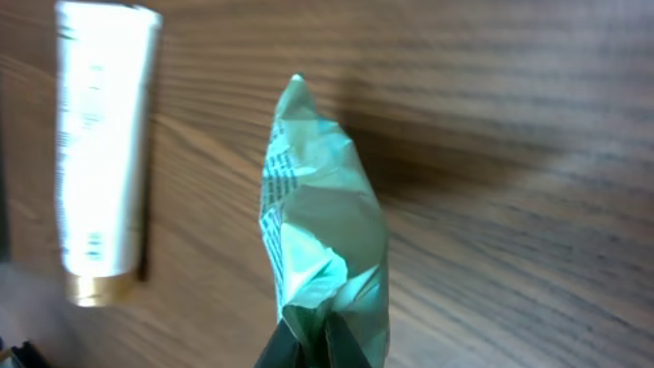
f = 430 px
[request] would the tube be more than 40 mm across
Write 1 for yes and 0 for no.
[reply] 1
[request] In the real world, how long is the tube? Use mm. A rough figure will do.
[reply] 211
